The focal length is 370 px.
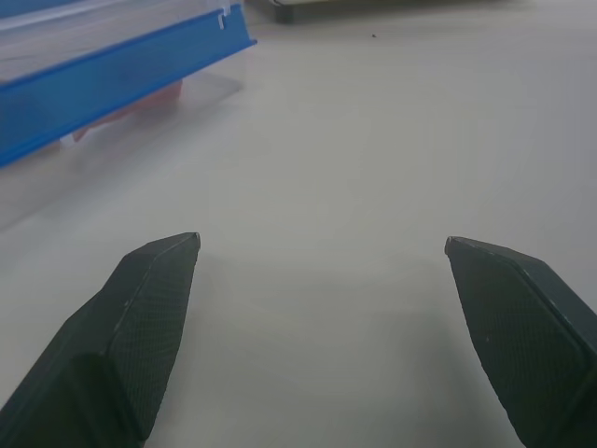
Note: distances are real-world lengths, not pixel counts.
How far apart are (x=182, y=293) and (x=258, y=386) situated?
0.098 feet

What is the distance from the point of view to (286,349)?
99 mm

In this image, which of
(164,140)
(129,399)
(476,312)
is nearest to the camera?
(129,399)

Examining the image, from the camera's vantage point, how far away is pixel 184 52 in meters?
0.173

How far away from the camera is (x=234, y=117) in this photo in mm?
208

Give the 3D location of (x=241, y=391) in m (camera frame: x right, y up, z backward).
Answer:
(-0.014, -0.040, -0.088)

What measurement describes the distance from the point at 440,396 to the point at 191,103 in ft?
0.666

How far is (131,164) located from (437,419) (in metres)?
0.162

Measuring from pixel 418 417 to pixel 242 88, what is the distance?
21.2 cm

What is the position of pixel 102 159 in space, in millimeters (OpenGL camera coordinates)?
(-96, 33, -179)

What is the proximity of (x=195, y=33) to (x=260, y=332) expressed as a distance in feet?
0.491

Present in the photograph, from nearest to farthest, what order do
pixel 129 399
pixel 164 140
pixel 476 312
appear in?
pixel 129 399, pixel 476 312, pixel 164 140

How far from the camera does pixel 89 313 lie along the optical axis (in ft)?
0.202

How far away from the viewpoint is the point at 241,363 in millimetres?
94

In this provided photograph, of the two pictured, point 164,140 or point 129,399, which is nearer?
point 129,399

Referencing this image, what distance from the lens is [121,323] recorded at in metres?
0.061

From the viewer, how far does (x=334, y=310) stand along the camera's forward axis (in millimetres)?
109

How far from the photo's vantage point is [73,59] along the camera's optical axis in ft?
0.451

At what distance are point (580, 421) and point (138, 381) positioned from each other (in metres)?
0.074

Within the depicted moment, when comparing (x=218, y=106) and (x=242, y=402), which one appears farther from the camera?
(x=218, y=106)

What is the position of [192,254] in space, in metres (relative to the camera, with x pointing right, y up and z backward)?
(-0.027, -0.007, -0.094)

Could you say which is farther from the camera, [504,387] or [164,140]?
[164,140]

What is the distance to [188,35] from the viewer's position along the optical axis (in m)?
0.174
